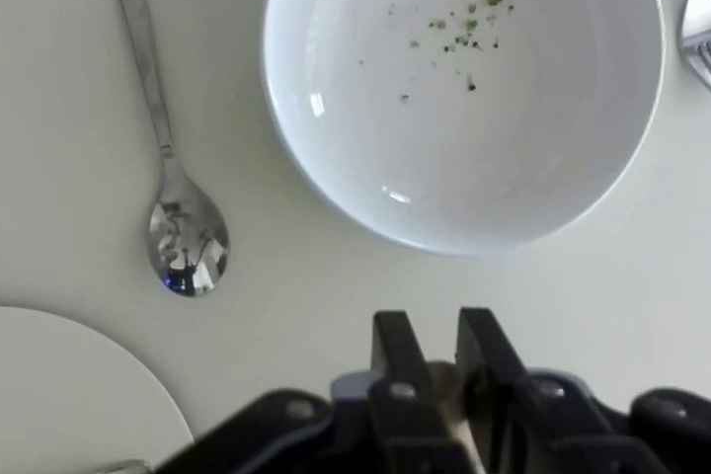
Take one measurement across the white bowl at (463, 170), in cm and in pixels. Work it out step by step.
Real span ≈ 17.6 cm
Edges: (267, 87), (659, 87)
Span in the image = 659 - 267 = 392 px
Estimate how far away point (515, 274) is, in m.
0.38
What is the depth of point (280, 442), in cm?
11.0
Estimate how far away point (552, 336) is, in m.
0.39
